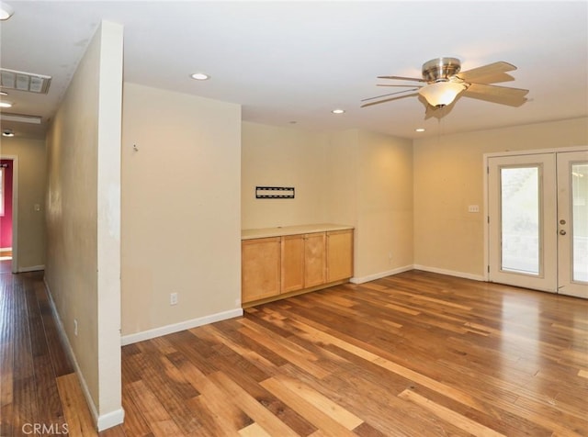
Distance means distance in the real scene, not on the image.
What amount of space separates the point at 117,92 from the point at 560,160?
559 cm

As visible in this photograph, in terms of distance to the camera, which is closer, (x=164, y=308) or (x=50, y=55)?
(x=50, y=55)

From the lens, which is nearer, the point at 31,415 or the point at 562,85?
the point at 31,415

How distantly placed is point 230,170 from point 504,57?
2.77 metres

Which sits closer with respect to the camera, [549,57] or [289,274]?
[549,57]

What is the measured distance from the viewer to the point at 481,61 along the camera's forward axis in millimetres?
2645

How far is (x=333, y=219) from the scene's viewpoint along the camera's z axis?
5.76 m

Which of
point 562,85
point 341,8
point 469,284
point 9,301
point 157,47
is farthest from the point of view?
point 469,284

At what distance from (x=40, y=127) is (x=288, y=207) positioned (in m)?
4.00

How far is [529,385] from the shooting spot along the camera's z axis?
2502 mm

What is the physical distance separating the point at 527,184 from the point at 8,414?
21.0ft

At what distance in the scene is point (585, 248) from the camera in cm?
465

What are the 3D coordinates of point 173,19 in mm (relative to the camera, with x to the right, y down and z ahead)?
(-734, -1209, 2047)

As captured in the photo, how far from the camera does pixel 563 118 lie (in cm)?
468

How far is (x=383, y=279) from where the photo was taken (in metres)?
5.73

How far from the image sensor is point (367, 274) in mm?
5629

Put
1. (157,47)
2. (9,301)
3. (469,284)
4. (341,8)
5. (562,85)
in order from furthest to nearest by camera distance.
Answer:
1. (469,284)
2. (9,301)
3. (562,85)
4. (157,47)
5. (341,8)

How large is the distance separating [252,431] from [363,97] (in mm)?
3211

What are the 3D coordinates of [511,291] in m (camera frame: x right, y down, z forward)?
(3.22, 1.08, 5.00)

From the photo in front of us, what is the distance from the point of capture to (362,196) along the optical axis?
214 inches

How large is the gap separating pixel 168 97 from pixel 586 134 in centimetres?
537

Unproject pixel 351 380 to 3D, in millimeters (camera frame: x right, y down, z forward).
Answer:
(439, 1240, 2576)

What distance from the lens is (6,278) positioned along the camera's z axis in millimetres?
5797
